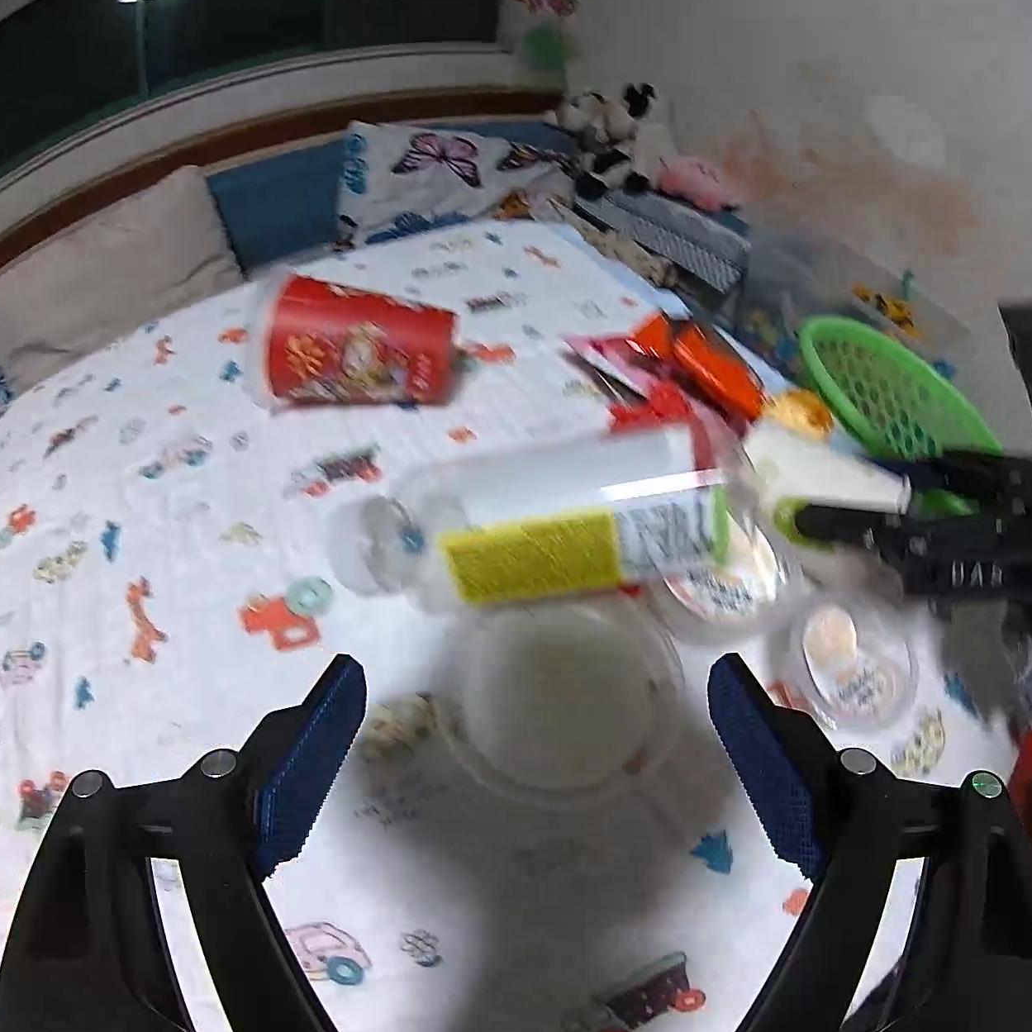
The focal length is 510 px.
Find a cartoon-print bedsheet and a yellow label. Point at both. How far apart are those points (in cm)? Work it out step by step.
Cartoon-print bedsheet: at (160, 599), depth ≈ 20.3 cm
Yellow label: at (532, 558), depth ≈ 17.5 cm
Offset in the image plane ≈ 18.8 cm
Depth offset = 20.3 - 17.5 = 2.8 cm
Total distance = sqrt(offset in the image plane^2 + depth offset^2) = sqrt(18.8^2 + 2.8^2) = 19.0 cm
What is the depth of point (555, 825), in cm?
16.2
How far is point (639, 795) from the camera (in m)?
0.17
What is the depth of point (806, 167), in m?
0.81
